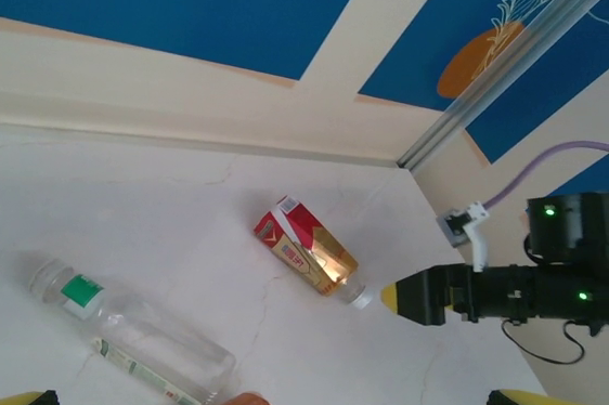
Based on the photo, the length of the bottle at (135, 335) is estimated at 202 millimetres.
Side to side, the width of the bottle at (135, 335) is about 64 millimetres.
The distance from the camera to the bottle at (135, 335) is 387 millimetres.
